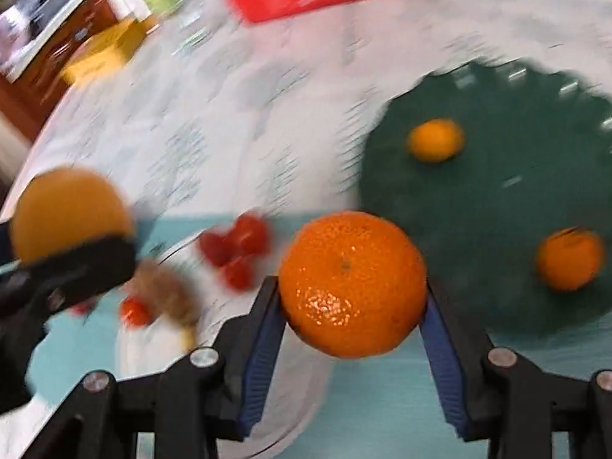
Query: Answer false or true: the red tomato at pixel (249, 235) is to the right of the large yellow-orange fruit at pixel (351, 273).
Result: false
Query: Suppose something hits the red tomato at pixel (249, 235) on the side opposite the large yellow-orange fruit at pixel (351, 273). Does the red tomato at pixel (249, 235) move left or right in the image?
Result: right
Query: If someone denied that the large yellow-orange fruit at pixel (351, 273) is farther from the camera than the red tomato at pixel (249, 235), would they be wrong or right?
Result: right
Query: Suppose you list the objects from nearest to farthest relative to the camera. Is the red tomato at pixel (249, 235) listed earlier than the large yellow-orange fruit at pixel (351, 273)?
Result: no
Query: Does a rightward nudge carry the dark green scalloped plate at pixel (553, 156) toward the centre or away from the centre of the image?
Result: away from the centre
